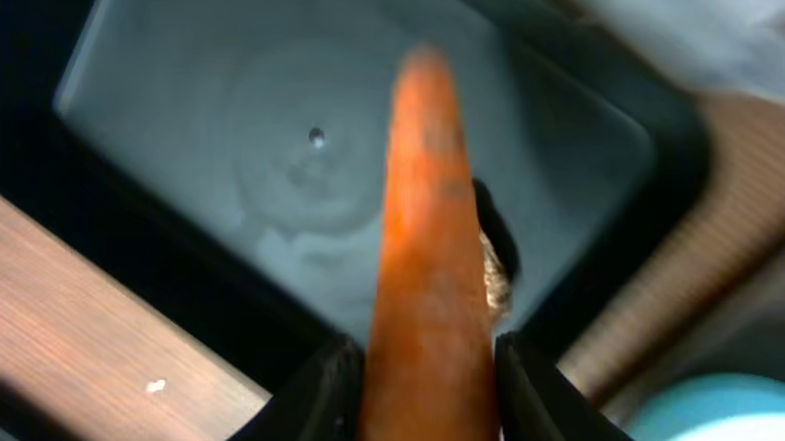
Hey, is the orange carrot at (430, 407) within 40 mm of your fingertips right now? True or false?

true

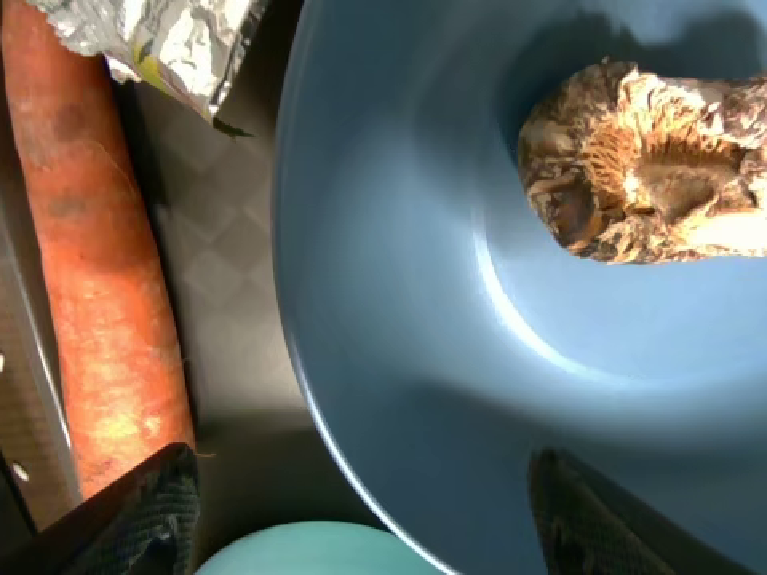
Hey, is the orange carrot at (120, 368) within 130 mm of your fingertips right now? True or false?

true

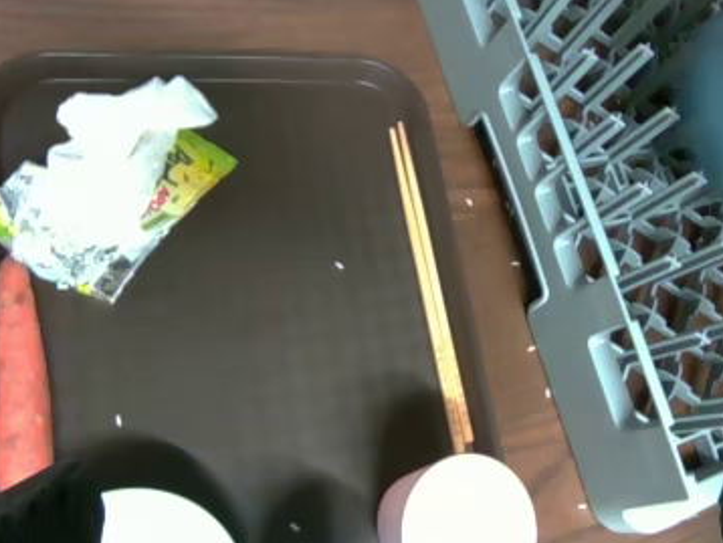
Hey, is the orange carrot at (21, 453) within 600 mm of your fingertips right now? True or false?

true

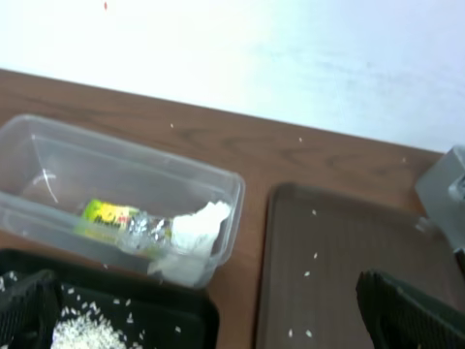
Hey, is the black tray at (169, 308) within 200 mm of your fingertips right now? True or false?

false

